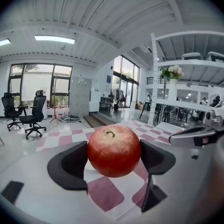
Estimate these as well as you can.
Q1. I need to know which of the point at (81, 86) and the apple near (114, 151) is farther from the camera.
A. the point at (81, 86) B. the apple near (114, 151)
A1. A.

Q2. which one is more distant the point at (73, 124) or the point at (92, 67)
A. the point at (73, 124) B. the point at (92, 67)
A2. B.

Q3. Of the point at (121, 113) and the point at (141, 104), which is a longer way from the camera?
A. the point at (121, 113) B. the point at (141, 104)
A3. B.

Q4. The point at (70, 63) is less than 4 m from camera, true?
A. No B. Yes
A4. B.

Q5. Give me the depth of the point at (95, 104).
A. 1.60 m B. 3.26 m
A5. B.

